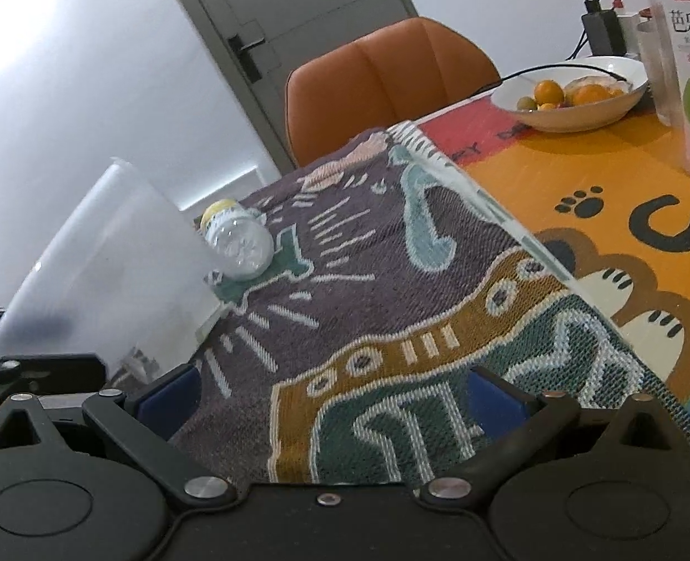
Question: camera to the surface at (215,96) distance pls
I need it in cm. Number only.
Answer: 165.3

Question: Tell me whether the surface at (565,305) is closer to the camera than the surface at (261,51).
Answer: yes

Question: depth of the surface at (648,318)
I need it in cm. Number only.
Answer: 18.2

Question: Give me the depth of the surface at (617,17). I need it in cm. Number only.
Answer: 38.1

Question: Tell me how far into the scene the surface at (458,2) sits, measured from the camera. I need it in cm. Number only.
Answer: 117.0

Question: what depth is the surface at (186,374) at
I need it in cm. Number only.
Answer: 12.3

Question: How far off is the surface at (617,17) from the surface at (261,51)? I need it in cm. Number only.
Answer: 154.5

